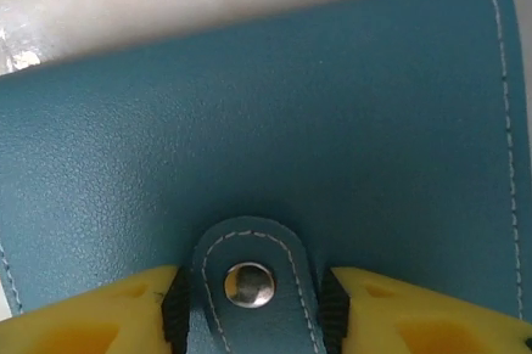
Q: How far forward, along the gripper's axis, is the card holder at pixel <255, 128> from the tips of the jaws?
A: About 0.8 centimetres along the axis.
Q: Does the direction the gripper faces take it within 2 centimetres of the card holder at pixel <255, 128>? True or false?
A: False.
